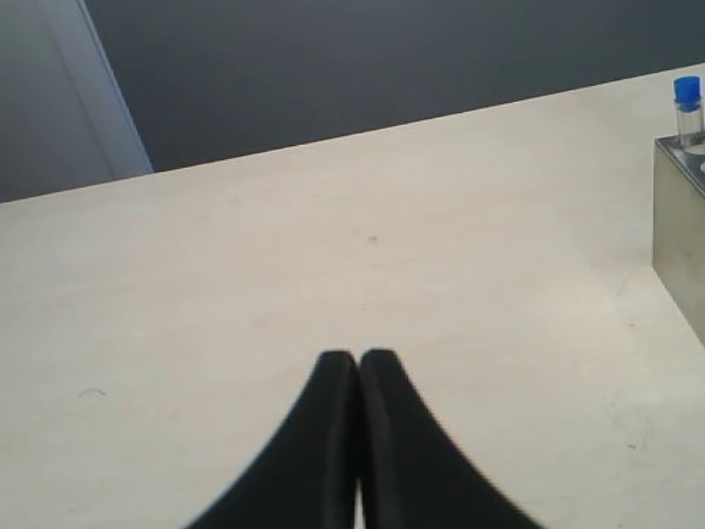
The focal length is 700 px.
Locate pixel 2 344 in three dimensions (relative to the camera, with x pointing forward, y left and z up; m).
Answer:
(0.529, 0.259, -0.059)

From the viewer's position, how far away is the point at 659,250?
16.70 inches

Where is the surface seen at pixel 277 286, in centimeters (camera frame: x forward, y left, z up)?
(52.1, 5.5, -1.6)

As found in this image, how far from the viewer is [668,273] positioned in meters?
0.42

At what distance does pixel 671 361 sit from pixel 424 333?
0.449ft

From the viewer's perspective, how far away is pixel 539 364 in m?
0.40

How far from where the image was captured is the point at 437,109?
1.04 metres

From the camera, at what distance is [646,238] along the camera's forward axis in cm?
47.2

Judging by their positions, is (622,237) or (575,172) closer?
(622,237)

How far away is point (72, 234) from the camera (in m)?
0.66

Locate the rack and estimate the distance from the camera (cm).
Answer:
(702, 264), 36.7 cm

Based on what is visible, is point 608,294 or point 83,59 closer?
point 608,294

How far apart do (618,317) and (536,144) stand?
0.806 ft

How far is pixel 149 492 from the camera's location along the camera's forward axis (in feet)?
1.25

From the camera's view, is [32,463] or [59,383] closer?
[32,463]

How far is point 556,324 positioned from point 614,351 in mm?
37

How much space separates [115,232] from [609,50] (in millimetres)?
731

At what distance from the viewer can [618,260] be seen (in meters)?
0.46
